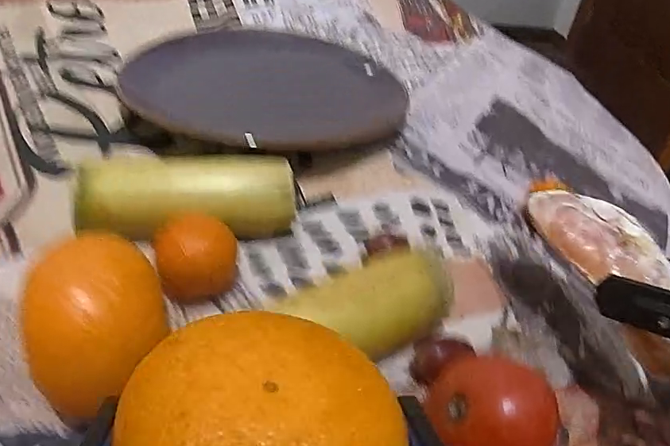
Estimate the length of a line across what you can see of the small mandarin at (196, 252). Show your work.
Actual size: about 3.8 cm
Edges: (188, 214), (208, 302)
Apparent size = sqrt((208 - 188)^2 + (302 - 214)^2) = 90 px
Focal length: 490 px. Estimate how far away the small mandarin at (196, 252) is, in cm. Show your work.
Distance = focal length * actual size / apparent size = 490 * 3.8 / 90 = 20.7 cm
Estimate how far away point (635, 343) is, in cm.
16.6
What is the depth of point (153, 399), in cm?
8.6
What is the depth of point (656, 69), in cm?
134.6
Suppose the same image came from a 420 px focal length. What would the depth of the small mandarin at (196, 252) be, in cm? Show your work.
Distance = focal length * actual size / apparent size = 420 * 3.8 / 90 = 17.7 cm
